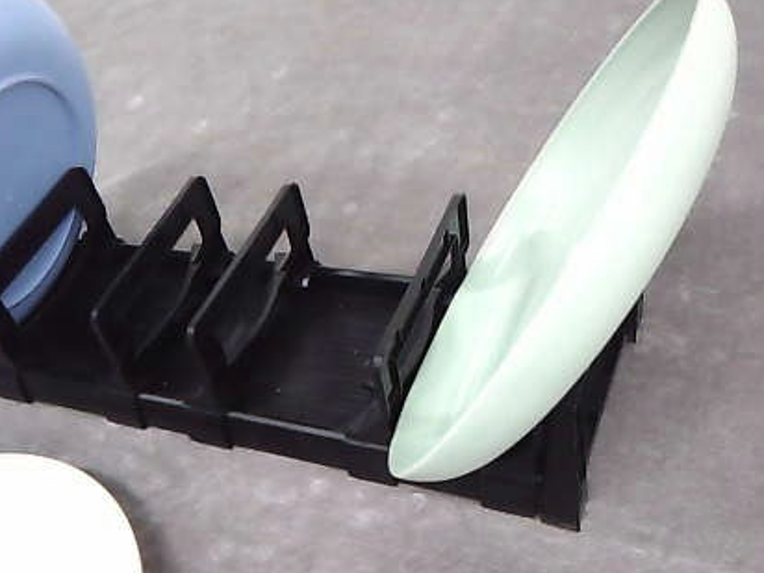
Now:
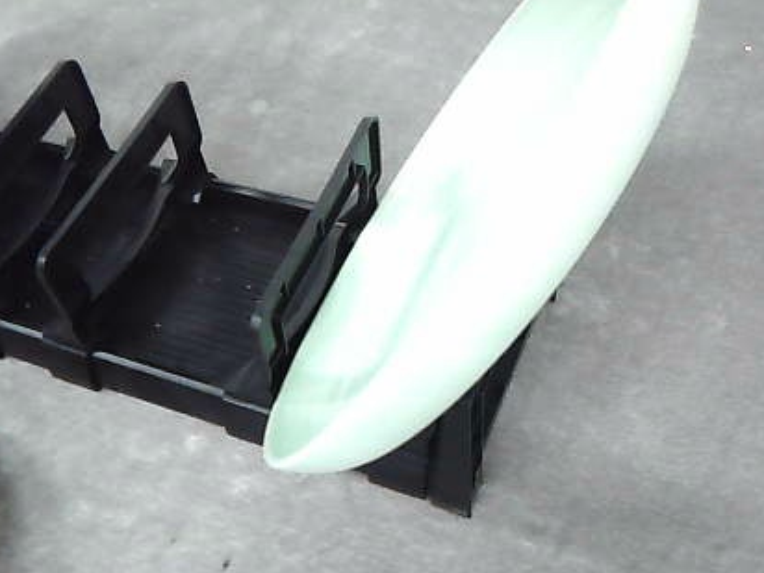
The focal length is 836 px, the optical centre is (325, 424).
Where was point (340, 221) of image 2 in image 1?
[436, 287]
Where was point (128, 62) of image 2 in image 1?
[234, 183]
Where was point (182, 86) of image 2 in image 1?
[295, 187]
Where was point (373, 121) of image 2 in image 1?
[461, 198]
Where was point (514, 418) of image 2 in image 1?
[611, 443]
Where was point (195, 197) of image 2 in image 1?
[304, 282]
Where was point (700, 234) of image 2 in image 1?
[763, 275]
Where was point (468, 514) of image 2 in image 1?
[577, 528]
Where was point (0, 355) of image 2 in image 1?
[144, 426]
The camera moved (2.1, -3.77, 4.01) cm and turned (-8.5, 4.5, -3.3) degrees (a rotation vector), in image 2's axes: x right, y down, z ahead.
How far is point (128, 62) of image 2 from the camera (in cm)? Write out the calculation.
In image 1: (234, 183)
Lens distortion: small
Without the rotation = (234, 183) rotated by (8.5, -4.5, 3.3) degrees = (178, 31)
Parallax in x = 178 - 128 = 50 px
Pixels from centre = 178 - 325 = -147 px
Depth = (focal length * move right - pixels from centre * move ahead) / parallax = (836 * 2.1 - (-147) * 4.01) / 50 = (1755.6 - (-589.47)) / 50 = 2345.07 / 50 = 46.9 cm
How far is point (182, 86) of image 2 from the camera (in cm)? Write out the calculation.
In image 1: (295, 187)
Lens distortion: small
Without the rotation = (295, 187) rotated by (8.5, -4.5, 3.3) degrees = (244, 41)
Parallax in x = 244 - 182 = 62 px
Pixels from centre = 244 - 325 = -81 px
Depth = (focal length * move right - pixels from centre * move ahead) / parallax = (836 * 2.1 - (-81) * 4.01) / 62 = (1755.6 - (-324.81)) / 62 = 2080.41 / 62 = 33.6 cm
